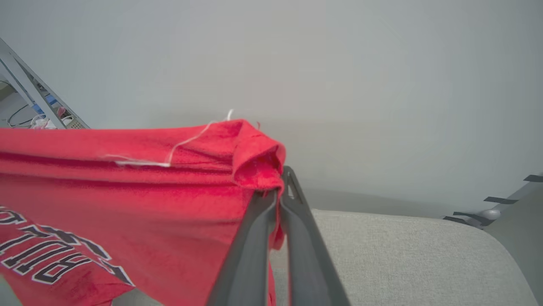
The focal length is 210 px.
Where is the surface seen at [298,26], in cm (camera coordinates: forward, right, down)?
(28.0, 3.7, -16.9)

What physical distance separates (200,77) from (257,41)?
0.130 meters

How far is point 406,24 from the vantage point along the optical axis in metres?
0.252

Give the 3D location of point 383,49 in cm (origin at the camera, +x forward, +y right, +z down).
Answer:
(28.0, 15.4, -13.9)

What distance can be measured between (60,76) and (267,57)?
18.79 inches

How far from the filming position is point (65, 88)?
1.532ft

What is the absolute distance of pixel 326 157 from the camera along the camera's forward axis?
0.474 meters

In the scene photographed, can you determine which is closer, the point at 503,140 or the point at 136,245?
the point at 136,245

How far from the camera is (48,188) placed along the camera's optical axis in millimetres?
147

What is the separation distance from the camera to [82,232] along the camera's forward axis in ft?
0.496

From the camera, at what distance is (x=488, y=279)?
312 millimetres

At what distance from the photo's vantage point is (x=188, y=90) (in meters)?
0.404

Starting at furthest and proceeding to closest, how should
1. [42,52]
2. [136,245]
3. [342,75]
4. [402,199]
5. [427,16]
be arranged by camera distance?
[402,199] > [42,52] > [342,75] > [427,16] > [136,245]

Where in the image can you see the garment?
[149,204]

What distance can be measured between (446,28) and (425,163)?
11.07 inches

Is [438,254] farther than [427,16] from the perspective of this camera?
Yes

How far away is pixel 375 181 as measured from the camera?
1.664ft

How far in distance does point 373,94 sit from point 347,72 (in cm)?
6.2
